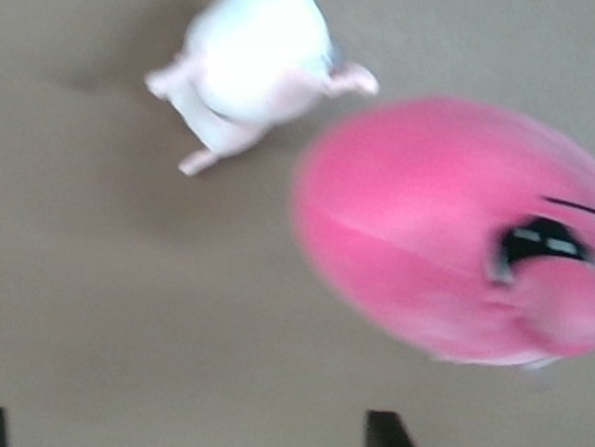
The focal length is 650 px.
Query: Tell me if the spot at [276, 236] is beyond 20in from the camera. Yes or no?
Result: yes
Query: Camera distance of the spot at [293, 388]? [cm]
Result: 69.9
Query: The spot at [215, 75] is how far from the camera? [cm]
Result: 43.7
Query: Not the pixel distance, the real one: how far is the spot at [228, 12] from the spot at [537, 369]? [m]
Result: 0.582
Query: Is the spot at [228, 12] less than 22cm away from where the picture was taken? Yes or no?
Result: no
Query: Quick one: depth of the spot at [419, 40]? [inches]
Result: 25.0
